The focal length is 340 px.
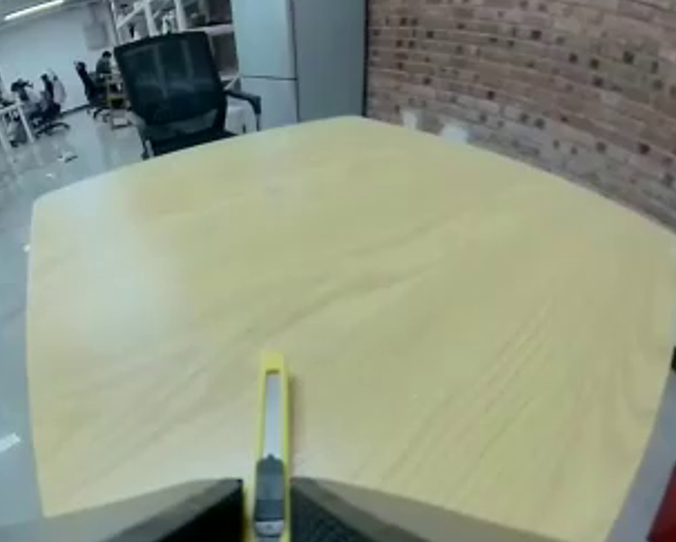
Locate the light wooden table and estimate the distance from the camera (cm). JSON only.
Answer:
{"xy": [400, 293], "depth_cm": 20.8}

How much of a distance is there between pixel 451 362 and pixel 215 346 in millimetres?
122

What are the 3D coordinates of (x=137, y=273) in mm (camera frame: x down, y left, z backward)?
(-1, 141, -210)

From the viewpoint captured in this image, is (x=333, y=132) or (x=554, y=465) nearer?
(x=554, y=465)

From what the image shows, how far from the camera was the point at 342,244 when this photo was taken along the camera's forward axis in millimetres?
250

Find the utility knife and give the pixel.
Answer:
(268, 460)

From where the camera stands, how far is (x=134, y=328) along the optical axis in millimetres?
167

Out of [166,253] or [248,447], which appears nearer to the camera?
[248,447]

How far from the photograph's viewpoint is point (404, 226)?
278 millimetres

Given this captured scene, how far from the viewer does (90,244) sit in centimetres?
24.1

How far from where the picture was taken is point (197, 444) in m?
0.119

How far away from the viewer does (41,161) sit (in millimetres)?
2924

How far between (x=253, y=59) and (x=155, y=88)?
1.892ft

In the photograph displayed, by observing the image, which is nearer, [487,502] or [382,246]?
[487,502]

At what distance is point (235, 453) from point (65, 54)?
6959 millimetres

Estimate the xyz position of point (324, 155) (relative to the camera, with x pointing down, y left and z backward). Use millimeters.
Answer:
(-149, 14, -427)

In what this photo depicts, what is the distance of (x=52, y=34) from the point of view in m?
3.702

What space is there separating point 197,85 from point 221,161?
1355mm

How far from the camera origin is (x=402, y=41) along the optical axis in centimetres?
162.0
